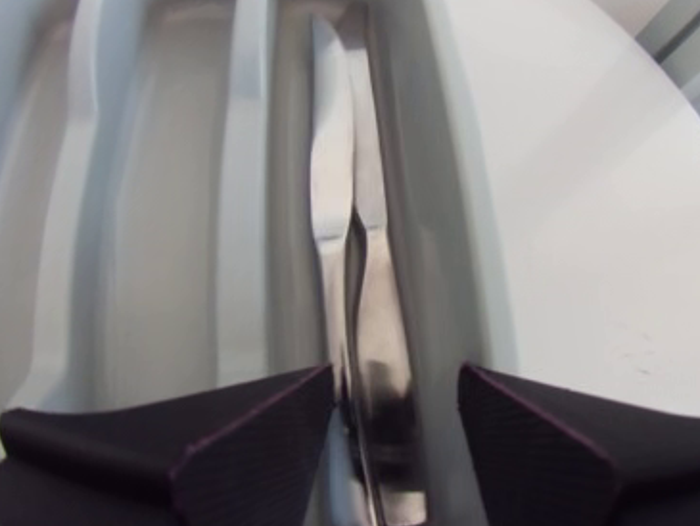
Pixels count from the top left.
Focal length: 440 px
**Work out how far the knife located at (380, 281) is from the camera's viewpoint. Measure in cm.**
15

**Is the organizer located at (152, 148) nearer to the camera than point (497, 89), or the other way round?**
organizer located at (152, 148)

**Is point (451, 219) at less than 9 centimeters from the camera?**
No

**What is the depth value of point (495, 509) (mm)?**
93

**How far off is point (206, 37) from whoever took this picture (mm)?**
178

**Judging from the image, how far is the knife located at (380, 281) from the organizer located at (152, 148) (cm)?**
10

